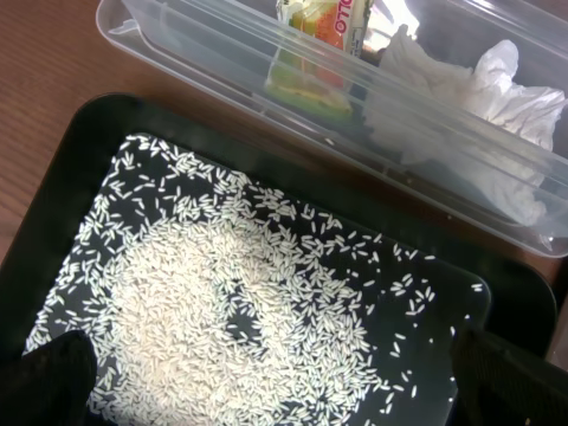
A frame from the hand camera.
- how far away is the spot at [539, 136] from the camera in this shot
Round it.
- Depth: 21 centimetres.
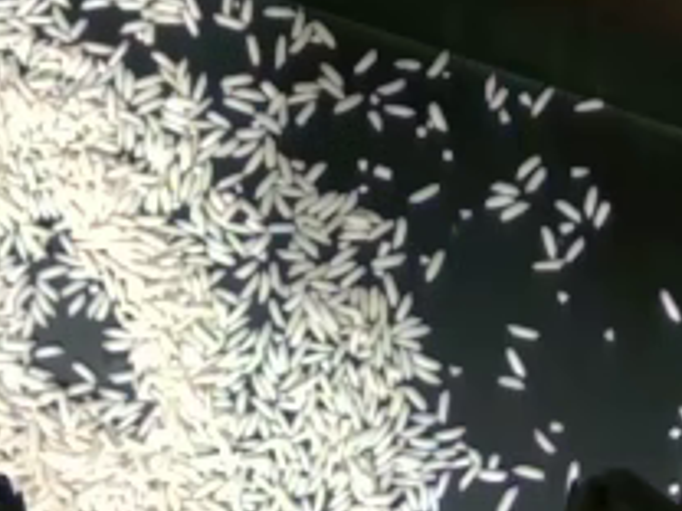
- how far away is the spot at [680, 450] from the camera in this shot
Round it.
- Depth: 23 centimetres.
